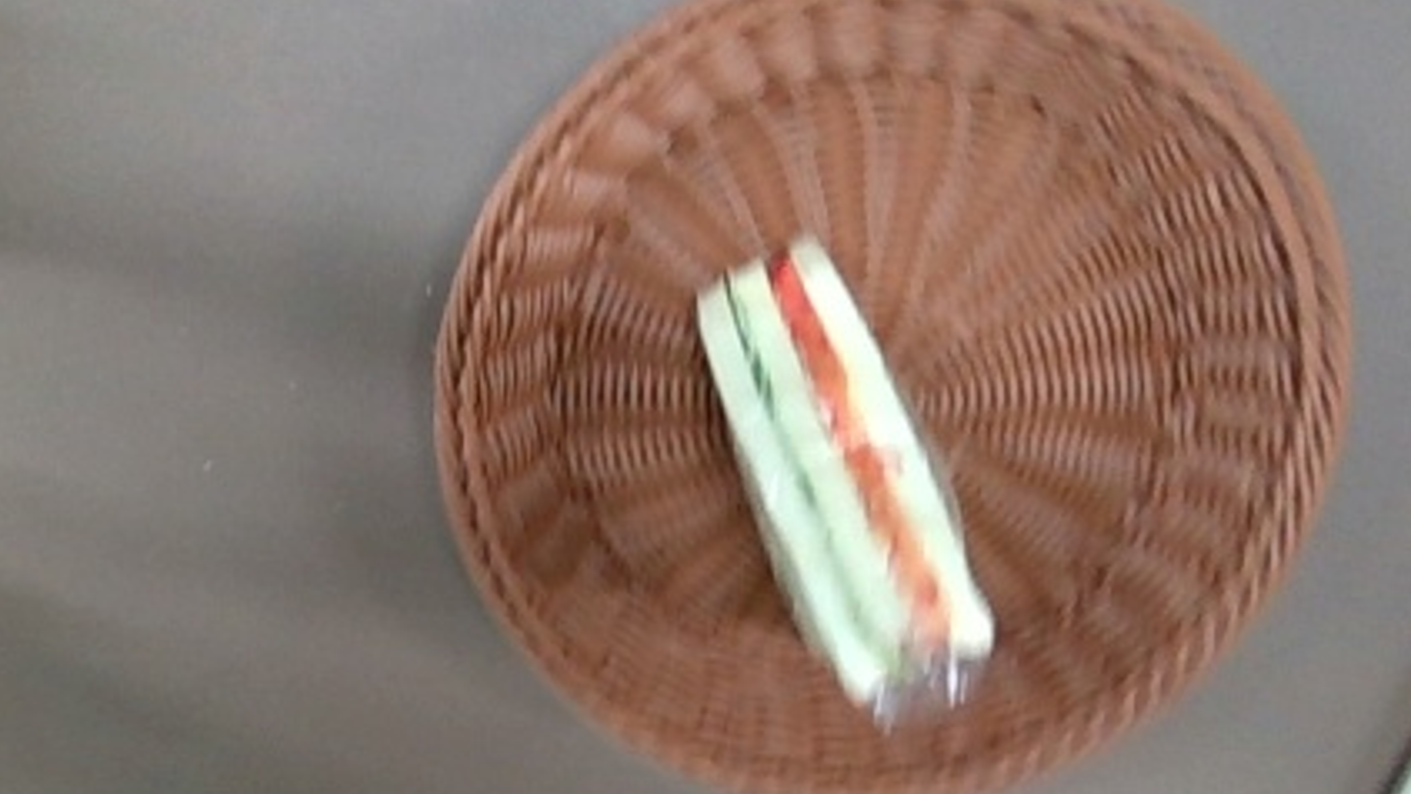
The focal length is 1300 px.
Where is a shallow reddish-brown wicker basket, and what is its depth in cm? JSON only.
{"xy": [1069, 208], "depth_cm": 43.6}
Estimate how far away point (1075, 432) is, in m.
0.462
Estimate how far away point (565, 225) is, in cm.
43.5
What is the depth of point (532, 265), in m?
0.433
